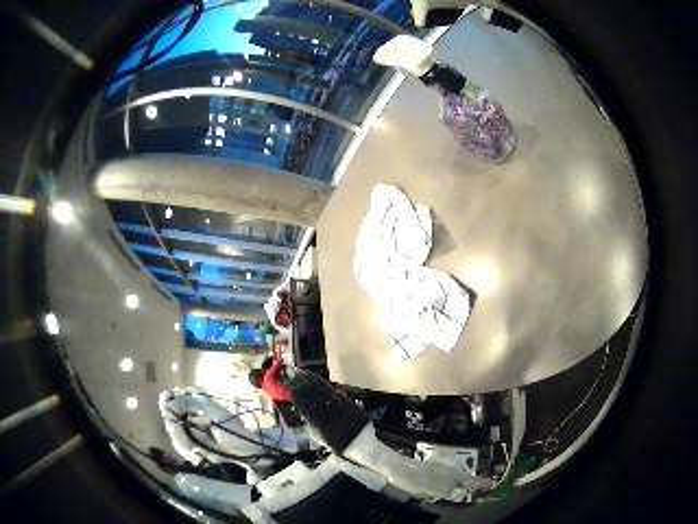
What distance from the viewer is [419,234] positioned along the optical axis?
0.28 m

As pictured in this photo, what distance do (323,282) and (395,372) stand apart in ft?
1.97

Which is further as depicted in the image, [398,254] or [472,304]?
[398,254]

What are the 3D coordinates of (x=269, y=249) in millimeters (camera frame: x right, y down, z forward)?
(-1691, -183, 3358)

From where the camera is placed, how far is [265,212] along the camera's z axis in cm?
166.6

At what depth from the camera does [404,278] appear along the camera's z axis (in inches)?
14.13

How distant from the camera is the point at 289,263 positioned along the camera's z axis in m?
3.94

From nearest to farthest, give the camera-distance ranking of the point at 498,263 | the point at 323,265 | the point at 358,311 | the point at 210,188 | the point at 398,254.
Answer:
the point at 498,263 → the point at 398,254 → the point at 358,311 → the point at 323,265 → the point at 210,188

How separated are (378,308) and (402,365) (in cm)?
17.0

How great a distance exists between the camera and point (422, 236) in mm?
277

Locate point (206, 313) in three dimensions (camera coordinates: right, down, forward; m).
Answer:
(-5.055, 1.956, 4.553)

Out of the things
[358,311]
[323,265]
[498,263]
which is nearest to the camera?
[498,263]

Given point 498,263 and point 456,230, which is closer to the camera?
point 498,263

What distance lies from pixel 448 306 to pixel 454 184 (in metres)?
0.25

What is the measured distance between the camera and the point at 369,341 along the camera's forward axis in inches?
18.50

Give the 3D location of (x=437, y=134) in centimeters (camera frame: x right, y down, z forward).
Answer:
(23.0, -32.1, 32.8)

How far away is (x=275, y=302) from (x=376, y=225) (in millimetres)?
1703

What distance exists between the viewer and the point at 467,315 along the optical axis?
23.7 centimetres

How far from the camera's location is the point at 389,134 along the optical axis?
20.02 inches

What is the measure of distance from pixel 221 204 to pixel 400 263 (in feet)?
6.16

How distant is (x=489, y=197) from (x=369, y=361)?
0.51 meters

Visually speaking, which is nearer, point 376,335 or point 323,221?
point 376,335

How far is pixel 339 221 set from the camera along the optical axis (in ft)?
2.64
